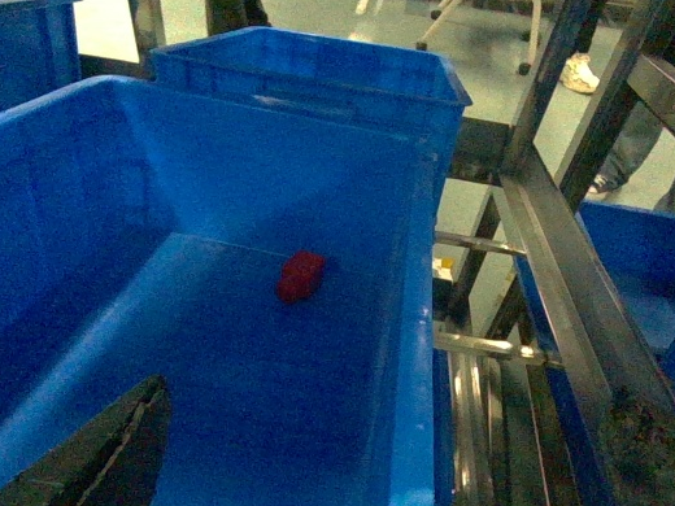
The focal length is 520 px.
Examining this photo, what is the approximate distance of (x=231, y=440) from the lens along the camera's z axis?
0.372 metres

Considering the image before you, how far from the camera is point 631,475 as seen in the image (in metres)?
0.088

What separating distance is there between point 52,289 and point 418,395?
39.0cm

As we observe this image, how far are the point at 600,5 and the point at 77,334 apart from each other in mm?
1011

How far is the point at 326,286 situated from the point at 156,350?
0.179m

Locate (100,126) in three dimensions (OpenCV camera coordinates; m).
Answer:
(-0.223, -0.119, 0.495)

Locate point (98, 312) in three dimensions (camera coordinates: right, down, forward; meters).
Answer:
(-0.215, 0.054, 0.464)

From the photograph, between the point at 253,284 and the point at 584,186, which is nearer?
the point at 253,284

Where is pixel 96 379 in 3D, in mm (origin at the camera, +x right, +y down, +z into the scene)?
(-189, 100, 402)

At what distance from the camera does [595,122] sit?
815 millimetres

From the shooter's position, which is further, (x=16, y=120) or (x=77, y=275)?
(x=77, y=275)

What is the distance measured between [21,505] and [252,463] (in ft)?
1.033

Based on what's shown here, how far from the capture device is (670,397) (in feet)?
1.364

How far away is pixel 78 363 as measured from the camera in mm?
411

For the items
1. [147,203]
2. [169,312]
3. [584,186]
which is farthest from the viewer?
[584,186]

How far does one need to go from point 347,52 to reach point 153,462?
0.900m

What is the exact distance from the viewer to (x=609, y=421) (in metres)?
0.096

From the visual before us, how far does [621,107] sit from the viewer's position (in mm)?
790

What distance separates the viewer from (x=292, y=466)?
360 mm

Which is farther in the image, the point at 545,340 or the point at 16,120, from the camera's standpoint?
the point at 545,340

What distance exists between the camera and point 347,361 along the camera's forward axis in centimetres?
45.1

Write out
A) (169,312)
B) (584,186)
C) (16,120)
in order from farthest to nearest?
1. (584,186)
2. (169,312)
3. (16,120)

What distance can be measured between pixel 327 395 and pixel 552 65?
2.249ft
